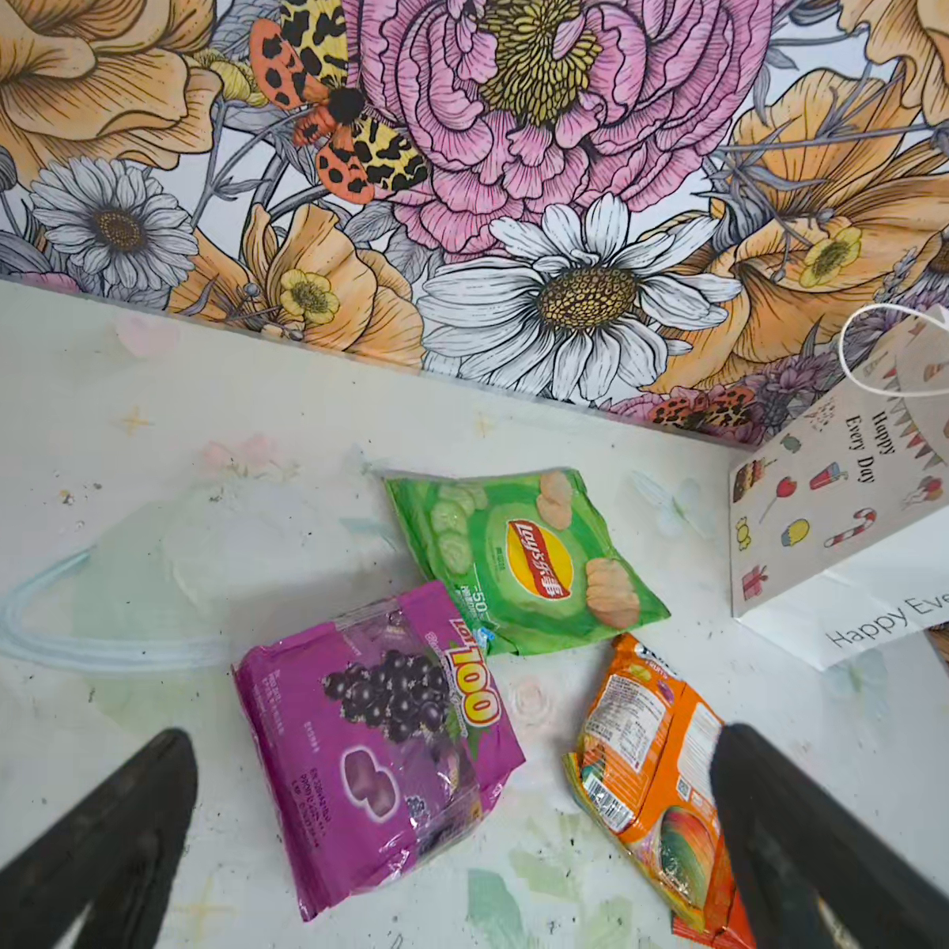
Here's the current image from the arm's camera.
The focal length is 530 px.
In an upside-down mirrored copy of this picture, flipped only top to bottom, which half holds the orange-white packet at (638, 765): left or right?
1: left 2: right
2: right
Spin the picture half a turn in its own plane. Which side of the orange-white packet at (638, 765) is the magenta packet at (379, 723) on then, left or right?
1: right 2: left
1: right
A list sorted from nearest to farthest from the camera puts the green packet at (512, 538) before the magenta packet at (379, 723). Is that order correct or wrong?
1: correct 2: wrong
2: wrong
Should the photographer's focus distance for the magenta packet at (379, 723) be set nearer or farther compared with that for the green packet at (512, 538)?
1: nearer 2: farther
1: nearer
If someone said the camera shows the magenta packet at (379, 723) on the gripper's right, would you disagree or agree?
1: disagree 2: agree
1: disagree
Should a hand pushing the green packet at (512, 538) toward the gripper rest on its right side, camera's view?
1: yes 2: no
1: yes
